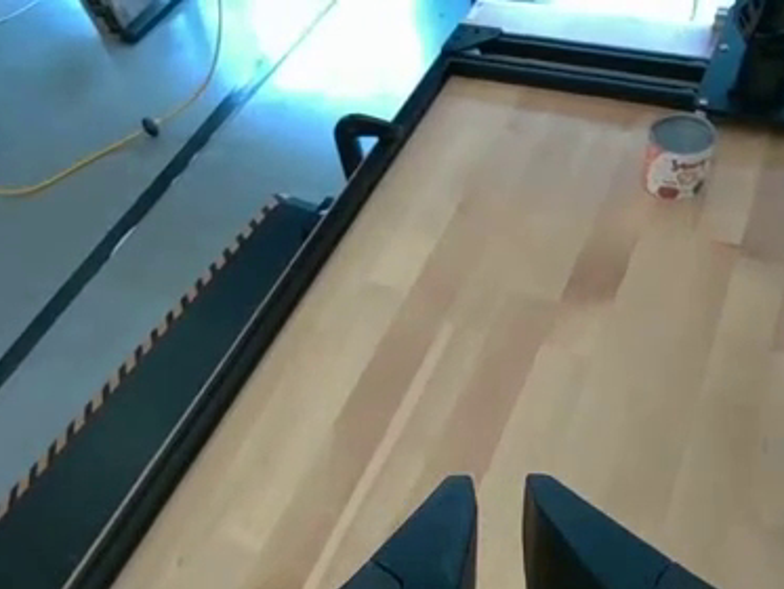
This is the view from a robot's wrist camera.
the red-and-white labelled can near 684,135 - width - 6 cm
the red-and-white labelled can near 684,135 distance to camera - 67 cm
